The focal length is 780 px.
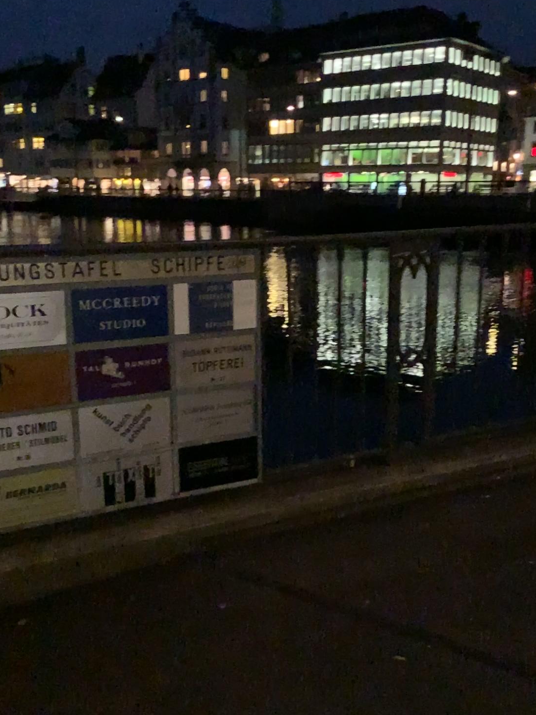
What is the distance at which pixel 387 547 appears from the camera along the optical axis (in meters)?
2.88

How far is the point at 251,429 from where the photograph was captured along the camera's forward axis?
2989 mm

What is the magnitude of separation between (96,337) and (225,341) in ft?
1.56

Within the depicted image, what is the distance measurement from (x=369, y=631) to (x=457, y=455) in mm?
1388

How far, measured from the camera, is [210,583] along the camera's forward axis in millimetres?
2646

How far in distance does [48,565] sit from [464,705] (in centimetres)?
142

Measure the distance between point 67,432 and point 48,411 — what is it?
10 centimetres

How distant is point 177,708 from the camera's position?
203 cm

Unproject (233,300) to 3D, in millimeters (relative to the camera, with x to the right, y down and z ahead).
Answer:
(-128, -207, 2853)

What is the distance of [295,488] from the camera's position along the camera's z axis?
10.5ft

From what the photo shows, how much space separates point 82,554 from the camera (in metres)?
2.72

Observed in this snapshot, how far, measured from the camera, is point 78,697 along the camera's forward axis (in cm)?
210

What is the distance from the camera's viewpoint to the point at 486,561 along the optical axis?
2743mm

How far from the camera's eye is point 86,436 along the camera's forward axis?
271 centimetres

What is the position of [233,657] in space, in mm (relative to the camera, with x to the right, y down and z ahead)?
(-101, 863, 2234)

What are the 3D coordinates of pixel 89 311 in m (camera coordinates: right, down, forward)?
(-0.60, -0.15, 2.63)
